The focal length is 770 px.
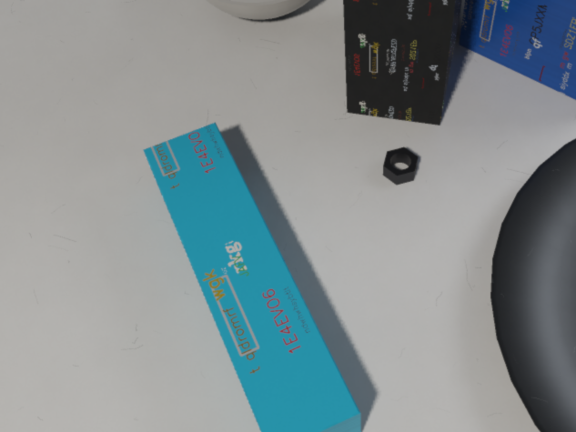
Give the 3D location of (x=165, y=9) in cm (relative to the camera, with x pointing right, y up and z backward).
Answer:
(-9.0, 15.1, -56.8)

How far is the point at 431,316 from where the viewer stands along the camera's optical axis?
1.377 feet

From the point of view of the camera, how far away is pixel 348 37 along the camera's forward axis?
0.443m

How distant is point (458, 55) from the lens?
1.704ft

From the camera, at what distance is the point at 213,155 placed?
44.6 cm

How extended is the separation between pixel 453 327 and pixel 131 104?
0.260m

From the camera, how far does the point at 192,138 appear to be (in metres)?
0.454

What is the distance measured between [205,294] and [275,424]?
0.078 metres

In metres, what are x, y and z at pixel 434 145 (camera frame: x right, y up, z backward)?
(0.092, 0.044, -0.481)

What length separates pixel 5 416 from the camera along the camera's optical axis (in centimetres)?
41.1

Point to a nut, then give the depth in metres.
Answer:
(403, 158), 0.472 metres

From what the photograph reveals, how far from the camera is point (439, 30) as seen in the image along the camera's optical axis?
0.421m

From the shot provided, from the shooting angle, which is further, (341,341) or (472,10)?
(472,10)

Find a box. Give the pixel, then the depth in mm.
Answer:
[252,295], 395 mm

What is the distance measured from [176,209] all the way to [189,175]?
24 millimetres

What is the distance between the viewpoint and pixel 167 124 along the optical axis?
50.9 cm

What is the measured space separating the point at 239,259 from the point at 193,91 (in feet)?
0.531
